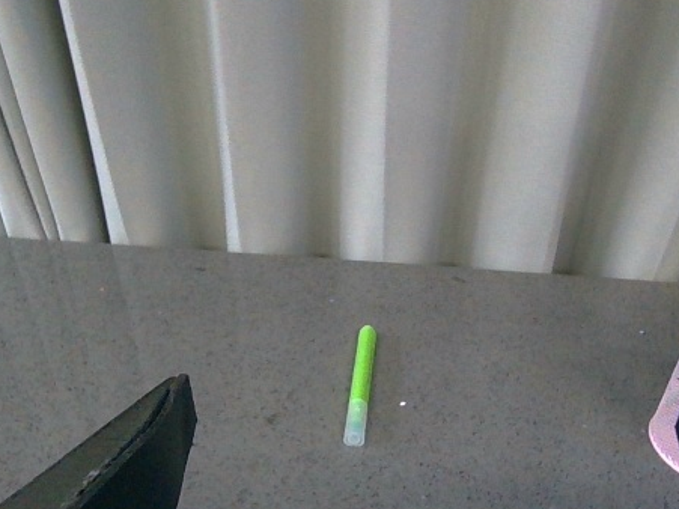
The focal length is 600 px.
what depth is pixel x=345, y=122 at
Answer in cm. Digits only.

62.6

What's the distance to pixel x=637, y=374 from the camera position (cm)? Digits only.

52.2

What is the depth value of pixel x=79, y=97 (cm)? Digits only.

64.3

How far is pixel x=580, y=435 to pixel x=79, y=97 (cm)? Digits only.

58.2

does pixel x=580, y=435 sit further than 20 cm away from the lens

Yes

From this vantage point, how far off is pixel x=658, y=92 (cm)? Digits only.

57.4

